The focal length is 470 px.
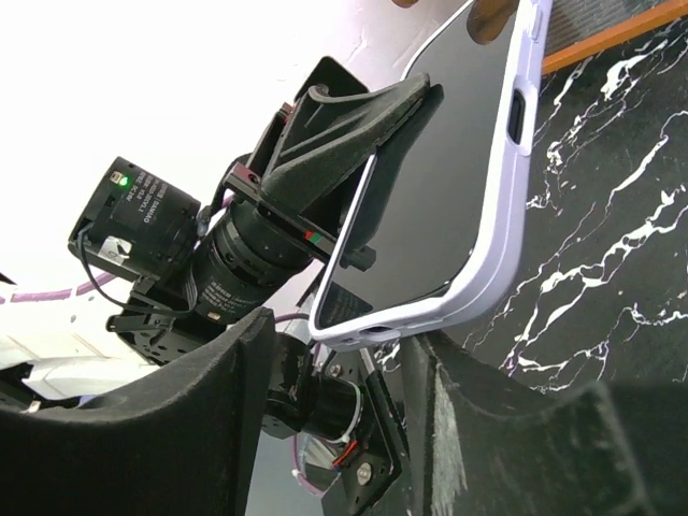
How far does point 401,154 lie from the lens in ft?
0.529

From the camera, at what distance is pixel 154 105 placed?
58.7cm

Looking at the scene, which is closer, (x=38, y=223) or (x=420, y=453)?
(x=420, y=453)

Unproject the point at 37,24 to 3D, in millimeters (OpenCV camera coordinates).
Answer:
(-342, -261, 528)

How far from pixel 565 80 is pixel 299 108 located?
321 mm

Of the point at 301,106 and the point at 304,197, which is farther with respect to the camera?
the point at 301,106

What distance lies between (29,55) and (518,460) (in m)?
0.667

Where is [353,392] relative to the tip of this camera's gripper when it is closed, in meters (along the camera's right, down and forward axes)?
(0.013, 0.120, 0.329)

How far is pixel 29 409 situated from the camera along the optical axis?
1.461 ft

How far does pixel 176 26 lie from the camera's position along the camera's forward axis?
557 millimetres

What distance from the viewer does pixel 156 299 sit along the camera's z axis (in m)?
0.306

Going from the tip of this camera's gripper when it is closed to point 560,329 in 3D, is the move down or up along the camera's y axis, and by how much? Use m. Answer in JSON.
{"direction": "down", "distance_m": 0.031}

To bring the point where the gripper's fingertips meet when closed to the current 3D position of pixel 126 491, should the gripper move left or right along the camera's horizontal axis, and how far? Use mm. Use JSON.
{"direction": "left", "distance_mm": 24}

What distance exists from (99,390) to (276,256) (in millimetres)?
285

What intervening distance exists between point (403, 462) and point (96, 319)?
27.7 centimetres

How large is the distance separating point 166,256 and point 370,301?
0.180m

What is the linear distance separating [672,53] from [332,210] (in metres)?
0.321

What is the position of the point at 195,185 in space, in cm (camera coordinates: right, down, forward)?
(-20.0, -9.8, 63.5)

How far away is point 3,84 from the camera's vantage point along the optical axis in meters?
0.545

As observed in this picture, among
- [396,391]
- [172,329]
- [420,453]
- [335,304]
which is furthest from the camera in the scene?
[396,391]

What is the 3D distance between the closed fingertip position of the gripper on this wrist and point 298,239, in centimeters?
7.7

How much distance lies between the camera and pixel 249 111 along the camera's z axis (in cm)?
61.2

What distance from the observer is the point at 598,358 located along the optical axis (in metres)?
0.290

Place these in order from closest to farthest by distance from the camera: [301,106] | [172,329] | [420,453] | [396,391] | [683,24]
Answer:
[420,453], [301,106], [172,329], [683,24], [396,391]

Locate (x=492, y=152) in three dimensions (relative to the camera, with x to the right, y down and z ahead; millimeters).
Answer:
(34, -24, 106)

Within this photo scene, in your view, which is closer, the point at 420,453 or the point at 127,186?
the point at 420,453

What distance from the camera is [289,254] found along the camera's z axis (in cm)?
25.6
